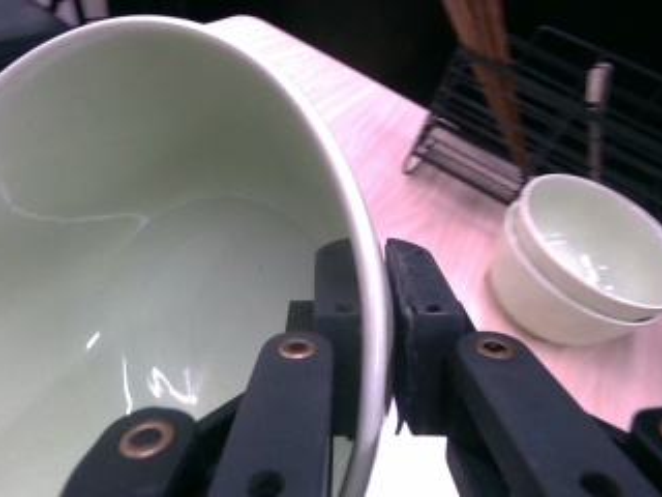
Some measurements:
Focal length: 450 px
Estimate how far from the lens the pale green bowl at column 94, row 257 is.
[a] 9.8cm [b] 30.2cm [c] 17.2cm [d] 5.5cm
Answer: c
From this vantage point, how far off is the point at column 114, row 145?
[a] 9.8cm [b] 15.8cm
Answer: b
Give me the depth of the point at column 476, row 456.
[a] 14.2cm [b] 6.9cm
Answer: b
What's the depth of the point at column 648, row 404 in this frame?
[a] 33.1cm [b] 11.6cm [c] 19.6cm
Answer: a
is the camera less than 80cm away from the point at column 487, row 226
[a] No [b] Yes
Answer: b
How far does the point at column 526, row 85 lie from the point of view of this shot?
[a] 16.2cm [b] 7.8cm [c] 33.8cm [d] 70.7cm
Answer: c
